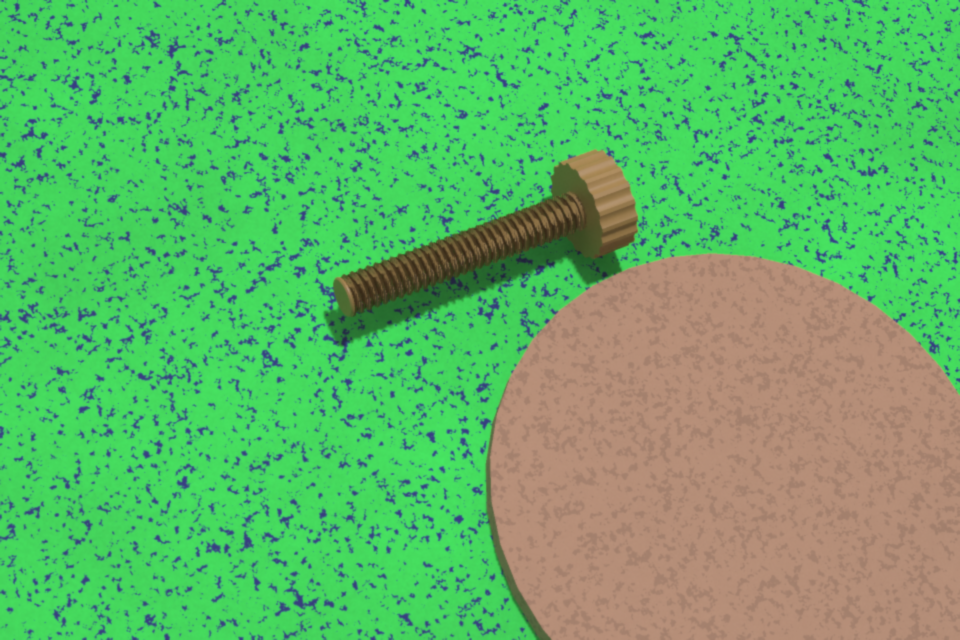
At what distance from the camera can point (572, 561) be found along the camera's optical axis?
499mm

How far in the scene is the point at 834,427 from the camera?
1.712ft

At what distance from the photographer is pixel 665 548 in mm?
504

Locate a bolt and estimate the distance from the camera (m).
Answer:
[571,213], 0.519 m

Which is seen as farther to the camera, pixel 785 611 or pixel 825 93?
pixel 825 93

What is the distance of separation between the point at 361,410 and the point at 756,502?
2.93 inches

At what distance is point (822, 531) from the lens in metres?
0.512

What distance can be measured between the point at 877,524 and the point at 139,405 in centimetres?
13.7

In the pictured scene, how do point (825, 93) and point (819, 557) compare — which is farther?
point (825, 93)

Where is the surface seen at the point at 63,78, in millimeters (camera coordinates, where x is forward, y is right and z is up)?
(523, -78, 45)

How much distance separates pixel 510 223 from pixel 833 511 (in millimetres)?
80

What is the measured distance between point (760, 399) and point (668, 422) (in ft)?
0.062

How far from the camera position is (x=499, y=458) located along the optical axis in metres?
0.505

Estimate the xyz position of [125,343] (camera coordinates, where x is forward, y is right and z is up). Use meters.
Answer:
(0.503, -0.064, -0.004)

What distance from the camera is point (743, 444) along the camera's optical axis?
51.6 cm

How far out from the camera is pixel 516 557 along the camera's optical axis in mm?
497

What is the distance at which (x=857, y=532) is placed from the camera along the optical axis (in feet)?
1.685
